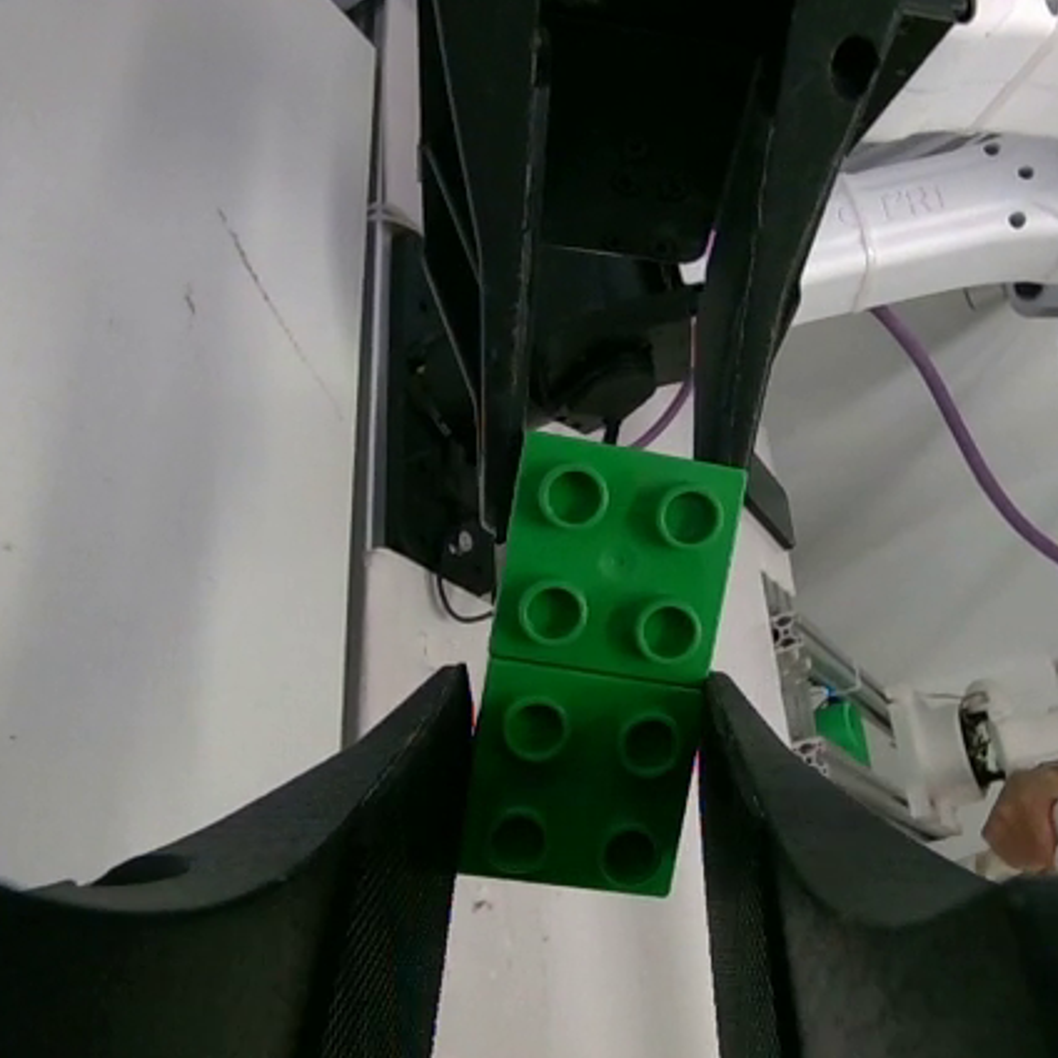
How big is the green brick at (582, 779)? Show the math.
Real size ≈ 3.0 cm
Endpoints: (474, 764), (686, 795)
Size in the image = √((686 - 474)² + (795 - 764)²) = 214 px
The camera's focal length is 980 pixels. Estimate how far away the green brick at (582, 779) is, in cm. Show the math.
Distance from the camera = focal length · real size / size in the image = 980 · 3.0 / 214 = 13.7 cm
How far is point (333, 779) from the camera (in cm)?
10.0
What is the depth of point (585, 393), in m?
0.440
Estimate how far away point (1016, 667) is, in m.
2.205
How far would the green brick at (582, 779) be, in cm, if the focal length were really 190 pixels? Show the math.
Distance from the camera = focal length · real size / size in the image = 190 · 3.0 / 214 = 2.7 cm
